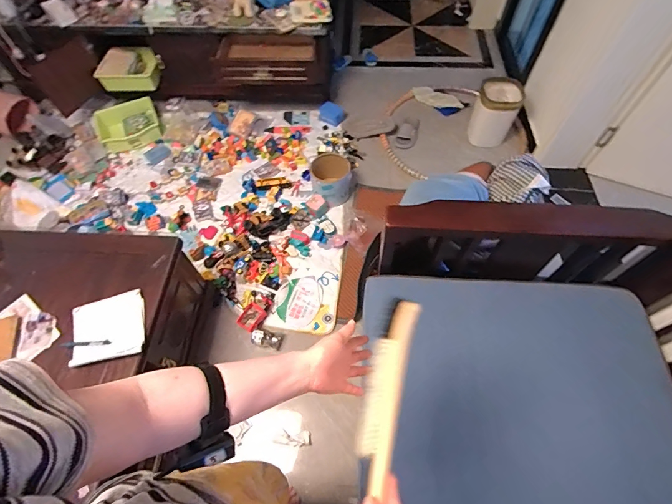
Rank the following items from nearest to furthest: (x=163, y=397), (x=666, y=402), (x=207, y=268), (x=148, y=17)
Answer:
(x=163, y=397) → (x=666, y=402) → (x=207, y=268) → (x=148, y=17)

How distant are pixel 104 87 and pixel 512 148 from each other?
240.1 centimetres

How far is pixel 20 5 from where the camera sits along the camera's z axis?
180.1 cm

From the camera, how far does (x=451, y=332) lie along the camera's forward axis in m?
1.299

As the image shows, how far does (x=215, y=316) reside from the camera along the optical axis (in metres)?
1.572

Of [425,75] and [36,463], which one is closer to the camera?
[36,463]

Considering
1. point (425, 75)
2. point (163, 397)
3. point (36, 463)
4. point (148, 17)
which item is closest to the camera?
point (36, 463)

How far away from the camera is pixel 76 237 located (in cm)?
122.0

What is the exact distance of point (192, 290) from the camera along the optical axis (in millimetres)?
1529

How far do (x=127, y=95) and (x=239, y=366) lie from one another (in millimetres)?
2242

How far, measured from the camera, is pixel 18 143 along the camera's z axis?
2079 millimetres

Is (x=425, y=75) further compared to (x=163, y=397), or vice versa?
(x=425, y=75)

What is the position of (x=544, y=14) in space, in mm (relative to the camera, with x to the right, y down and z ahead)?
(1295, -1473, 2258)

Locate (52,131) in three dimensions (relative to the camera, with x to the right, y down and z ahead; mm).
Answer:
(-1618, -684, 2073)

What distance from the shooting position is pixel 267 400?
1.578 ft

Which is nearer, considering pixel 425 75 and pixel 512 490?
pixel 512 490

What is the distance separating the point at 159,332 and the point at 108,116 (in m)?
1.660

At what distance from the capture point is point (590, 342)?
46.14 inches

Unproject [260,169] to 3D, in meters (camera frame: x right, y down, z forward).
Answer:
(-0.436, -0.476, 2.112)

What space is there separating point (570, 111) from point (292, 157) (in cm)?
150.0

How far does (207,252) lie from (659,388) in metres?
1.745

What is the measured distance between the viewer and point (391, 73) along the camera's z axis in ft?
8.553

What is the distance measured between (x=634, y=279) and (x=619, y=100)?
3.317 feet
